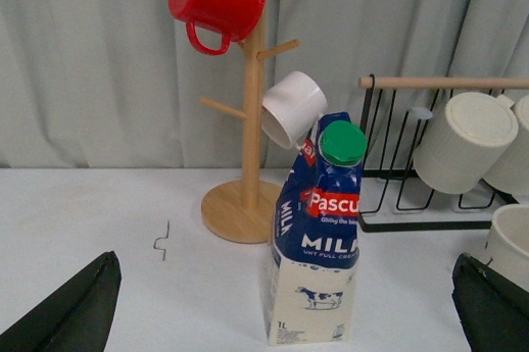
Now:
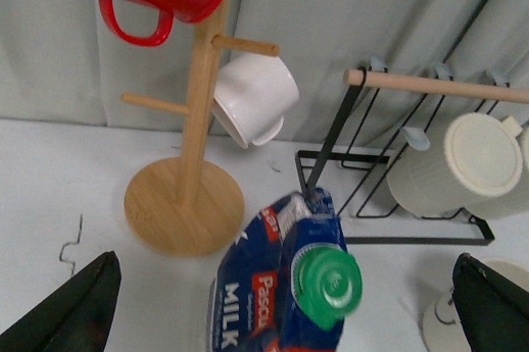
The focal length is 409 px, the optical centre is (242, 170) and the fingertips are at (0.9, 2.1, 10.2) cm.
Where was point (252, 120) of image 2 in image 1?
[295, 124]
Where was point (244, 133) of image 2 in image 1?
[290, 133]
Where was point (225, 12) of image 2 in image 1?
[263, 36]
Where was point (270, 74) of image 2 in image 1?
[303, 88]
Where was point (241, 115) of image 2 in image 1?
[286, 119]
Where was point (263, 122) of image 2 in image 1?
[303, 125]
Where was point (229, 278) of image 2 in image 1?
[284, 200]
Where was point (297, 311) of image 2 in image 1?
[326, 168]
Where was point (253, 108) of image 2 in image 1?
[294, 114]
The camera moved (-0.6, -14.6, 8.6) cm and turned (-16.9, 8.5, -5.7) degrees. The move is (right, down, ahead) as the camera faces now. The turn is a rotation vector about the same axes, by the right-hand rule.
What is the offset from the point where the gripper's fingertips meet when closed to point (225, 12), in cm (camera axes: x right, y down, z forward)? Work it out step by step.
Match in image 1: (263, 36)
Lens distortion: small
Corrected for the turn = (263, 36) rotated by (16.9, -8.5, 5.7) degrees = (222, -117)
Parallax in y = -117 - 12 = -129 px
Pixels from centre = -117 - 170 = -287 px
Depth = (focal length × move down - pixels from centre × move ahead) / parallax = (409 × (-14.6) - (-287) × 8.6) / (-129) = (-5971.4 - (-2468.2)) / (-129) = -3503.2 / (-129) = 27.2 cm
Right of the camera = (x - centre x) × depth / focal length = (225 - 242) × 27.2 / 409 = -1.1 cm
Down from the camera = (y - centre y) × depth / focal length = (12 - 170) × 27.2 / 409 = -10.5 cm
From the fingertips = (right, down, depth) - fingertips = (-1.1, -10.5, 27.2) - (0.9, 2.1, 10.2) = (-2.0, -12.6, 17.0) cm
Between the fingers? no
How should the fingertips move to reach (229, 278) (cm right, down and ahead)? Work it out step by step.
Match in image 1: (284, 200)
Lens distortion: small
Corrected for the turn = (284, 200) rotated by (16.9, -8.5, 5.7) degrees = (226, 79)
Parallax in y = 79 - 278 = -199 px
Pixels from centre = 79 - 170 = -91 px
Depth = (focal length × move down - pixels from centre × move ahead) / parallax = (409 × (-14.6) - (-91) × 8.6) / (-199) = (-5971.4 - (-782.6)) / (-199) = -5188.8 / (-199) = 26.1 cm
Right of the camera = (x - centre x) × depth / focal length = (229 - 242) × 26.1 / 409 = -0.8 cm
Down from the camera = (y - centre y) × depth / focal length = (278 - 170) × 26.1 / 409 = 6.9 cm
From the fingertips = (right, down, depth) - fingertips = (-0.8, 6.9, 26.1) - (0.9, 2.1, 10.2) = (-1.7, 4.8, 15.9) cm
Between the fingers? no
